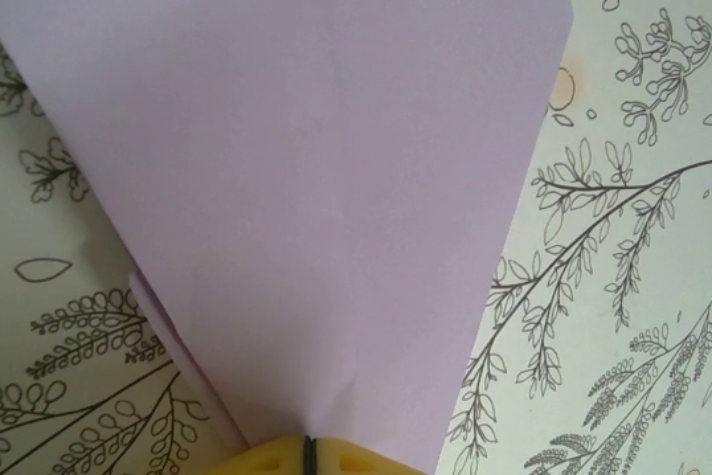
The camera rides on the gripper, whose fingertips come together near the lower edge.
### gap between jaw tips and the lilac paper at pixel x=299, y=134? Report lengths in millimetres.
About 58 mm.

